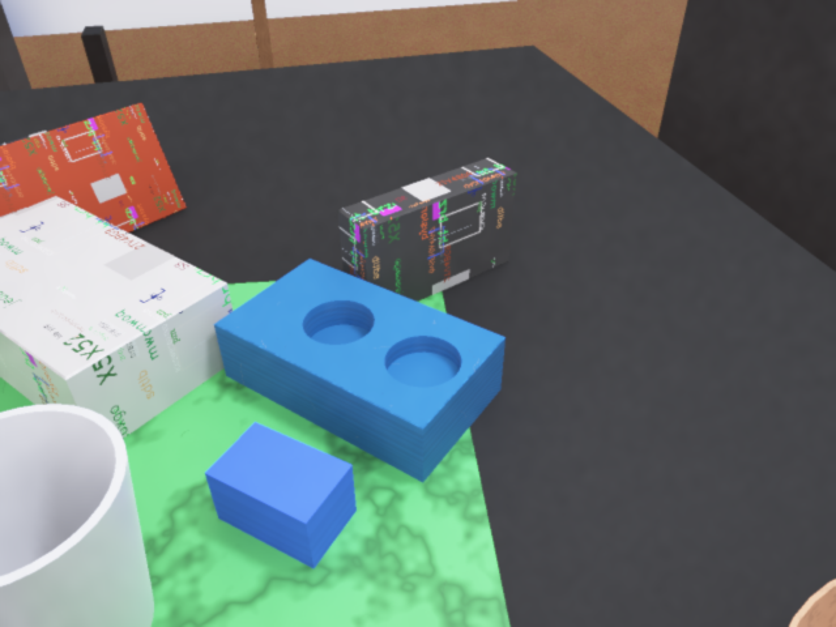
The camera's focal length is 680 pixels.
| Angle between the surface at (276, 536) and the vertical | 0 deg |
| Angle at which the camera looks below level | 38 deg |
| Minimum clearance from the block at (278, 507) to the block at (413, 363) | 28 mm |
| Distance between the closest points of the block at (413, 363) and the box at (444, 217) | 5 mm |
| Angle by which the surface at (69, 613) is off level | 83 deg |
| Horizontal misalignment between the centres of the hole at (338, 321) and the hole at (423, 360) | 50 mm |
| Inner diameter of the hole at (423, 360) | 35 mm |
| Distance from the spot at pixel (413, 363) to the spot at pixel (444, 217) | 98 mm |
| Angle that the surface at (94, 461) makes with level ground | 82 deg |
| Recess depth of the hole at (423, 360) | 10 mm |
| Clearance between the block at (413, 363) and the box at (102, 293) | 4 mm |
